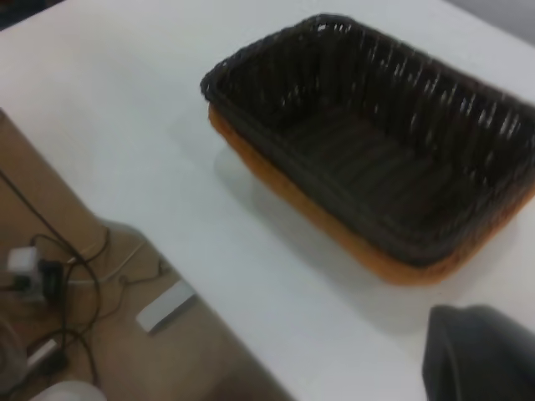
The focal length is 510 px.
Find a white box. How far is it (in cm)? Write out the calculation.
Location: (164, 306)
Edges: (158, 296), (174, 316)
Apparent size = sqrt((174 - 158)^2 + (316 - 296)^2) = 26 px
Real size ≈ 7.0 cm
Depth = focal length * real size / apparent size = 510 * 7.0 / 26 = 137.3 cm
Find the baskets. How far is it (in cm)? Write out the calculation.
Location: (384, 176)
Edges: (268, 36), (500, 228)
Apparent size = sqrt((500 - 268)^2 + (228 - 36)^2) = 301 px
Real size ≈ 30.7 cm
Depth = focal length * real size / apparent size = 510 * 30.7 / 301 = 52.0 cm
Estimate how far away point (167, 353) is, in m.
1.30
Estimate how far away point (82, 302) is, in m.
1.39
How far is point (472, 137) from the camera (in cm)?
50.8
